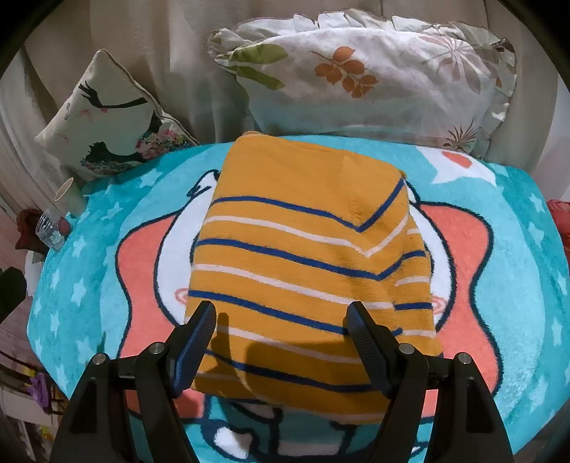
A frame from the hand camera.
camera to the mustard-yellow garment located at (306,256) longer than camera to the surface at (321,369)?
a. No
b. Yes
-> b
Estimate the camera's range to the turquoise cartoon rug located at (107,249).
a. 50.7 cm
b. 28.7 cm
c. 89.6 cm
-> b
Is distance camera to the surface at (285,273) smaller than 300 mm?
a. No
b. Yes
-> b
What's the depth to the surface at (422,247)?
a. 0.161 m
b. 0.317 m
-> a
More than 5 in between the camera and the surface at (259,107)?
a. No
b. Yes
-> b
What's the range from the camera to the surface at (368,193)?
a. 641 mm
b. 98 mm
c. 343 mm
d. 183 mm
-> d
